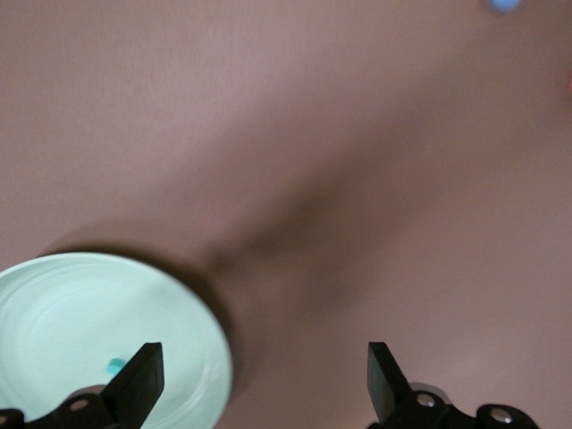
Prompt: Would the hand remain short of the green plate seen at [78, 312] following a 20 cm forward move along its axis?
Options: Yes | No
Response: No

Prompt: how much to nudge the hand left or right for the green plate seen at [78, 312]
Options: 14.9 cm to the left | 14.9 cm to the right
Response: 14.9 cm to the left

